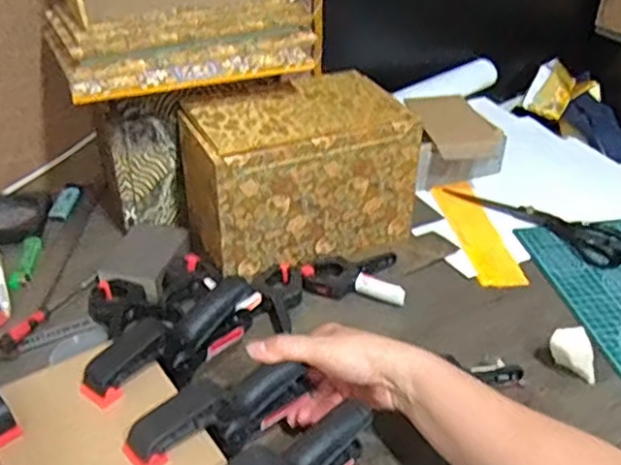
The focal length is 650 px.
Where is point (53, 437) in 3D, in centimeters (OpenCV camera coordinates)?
(-18.3, 14.6, 46.6)

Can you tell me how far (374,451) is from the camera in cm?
55.5

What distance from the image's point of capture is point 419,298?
70.4 centimetres

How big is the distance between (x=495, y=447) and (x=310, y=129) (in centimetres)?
36.9

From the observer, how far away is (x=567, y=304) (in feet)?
2.332

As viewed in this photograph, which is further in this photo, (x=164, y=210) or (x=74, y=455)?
(x=164, y=210)

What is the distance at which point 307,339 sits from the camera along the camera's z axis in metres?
0.525

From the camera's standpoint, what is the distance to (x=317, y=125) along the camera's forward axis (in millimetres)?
689

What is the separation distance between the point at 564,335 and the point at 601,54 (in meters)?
0.867

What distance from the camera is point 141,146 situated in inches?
28.73

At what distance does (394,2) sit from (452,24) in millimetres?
127

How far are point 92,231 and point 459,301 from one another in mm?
443

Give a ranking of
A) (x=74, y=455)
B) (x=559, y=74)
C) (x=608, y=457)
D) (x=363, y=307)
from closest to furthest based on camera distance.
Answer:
1. (x=608, y=457)
2. (x=74, y=455)
3. (x=363, y=307)
4. (x=559, y=74)

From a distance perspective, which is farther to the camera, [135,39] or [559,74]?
[559,74]

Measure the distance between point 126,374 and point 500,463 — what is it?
28.4cm

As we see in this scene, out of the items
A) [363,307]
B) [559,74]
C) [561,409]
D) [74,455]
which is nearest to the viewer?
[74,455]

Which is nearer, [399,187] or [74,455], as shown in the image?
[74,455]

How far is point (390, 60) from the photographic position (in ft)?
4.539

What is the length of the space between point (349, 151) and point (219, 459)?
13.89 inches

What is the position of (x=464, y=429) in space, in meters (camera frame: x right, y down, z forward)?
(0.108, 0.139, 0.458)

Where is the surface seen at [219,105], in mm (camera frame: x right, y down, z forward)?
(-97, -137, 700)

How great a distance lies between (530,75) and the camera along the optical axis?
134.1cm

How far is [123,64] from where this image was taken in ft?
2.134
